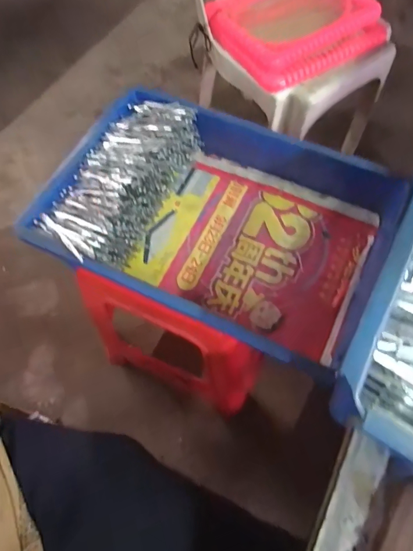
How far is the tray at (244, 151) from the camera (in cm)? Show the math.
Edges: (74, 148), (375, 284)
Real size ≈ 43.8 cm
Size in pixels = √((375 − 74)² + (284 − 148)²) = 330 px
Focal length ≈ 380 px
Depth = focal length × real size ÷ size in pixels = 380 × 43.8 ÷ 330 = 50.4 cm
